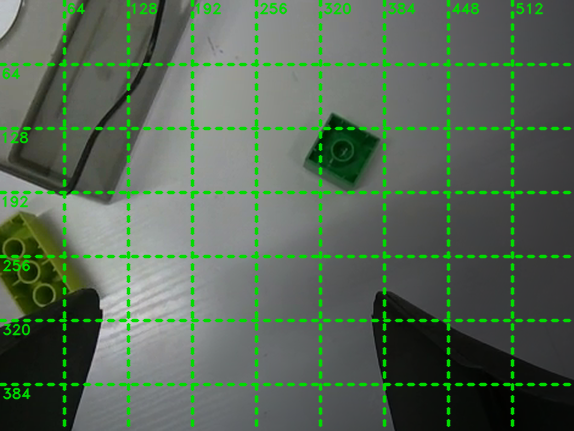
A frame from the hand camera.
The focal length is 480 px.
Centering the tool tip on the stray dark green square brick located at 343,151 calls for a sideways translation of 5.8cm to the right.
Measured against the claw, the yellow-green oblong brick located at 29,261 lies left.
